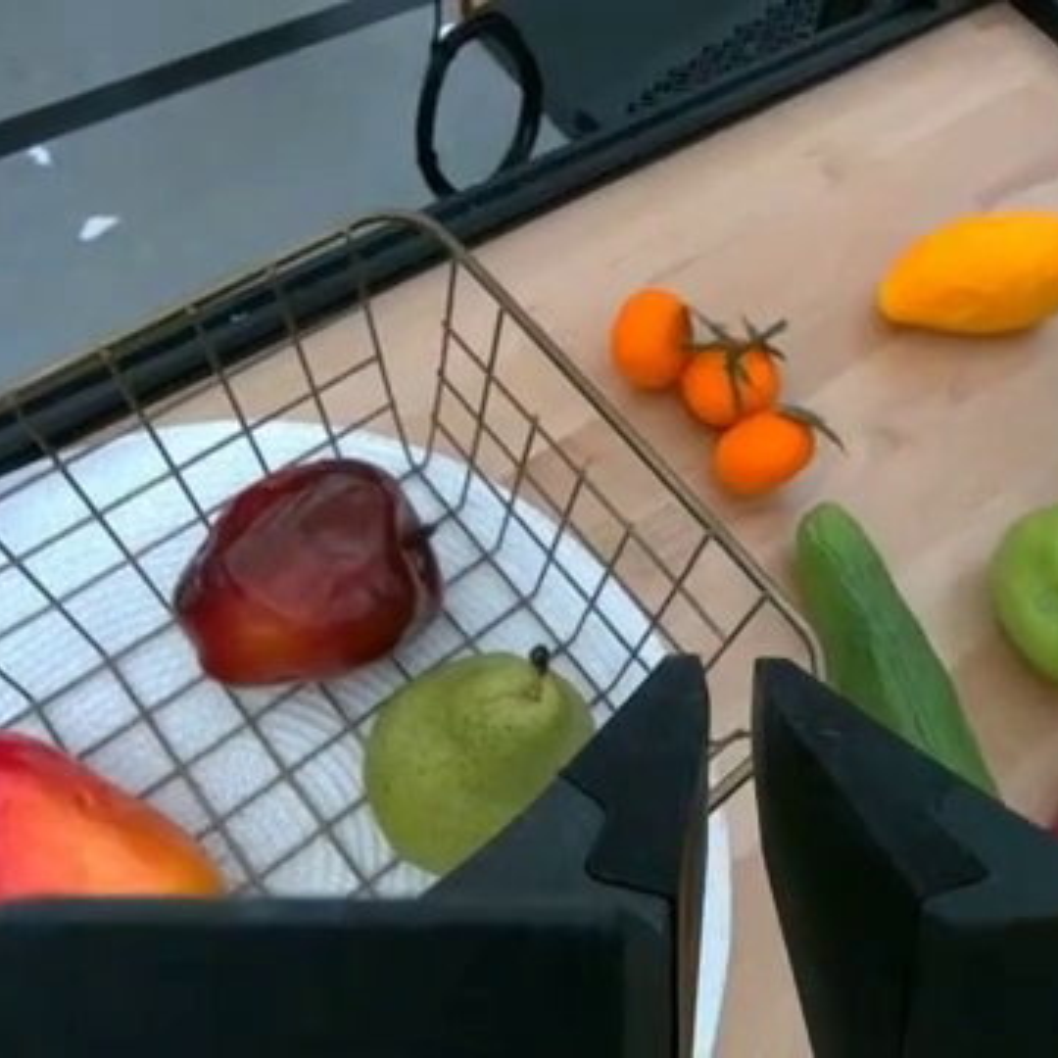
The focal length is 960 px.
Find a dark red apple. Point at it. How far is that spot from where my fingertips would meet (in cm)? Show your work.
Where the fingertips would meet: at (724, 704), depth: about 11.0 cm
Dark red apple: at (307, 592), depth: about 31.7 cm
Forward = object depth - fingertip depth = 31.7 - 11.0 = 20.7 cm
Right of the fingertips: about -12.0 cm
Down from the fingertips: about -0.1 cm
Distance = sqrt(forward^2 + right^2 + down^2) = sqrt(20.7^2 + (-12.0)^2 + (-0.1)^2) = 23.9 cm
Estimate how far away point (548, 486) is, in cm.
42.4
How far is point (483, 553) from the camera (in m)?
0.402
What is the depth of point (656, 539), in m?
0.421
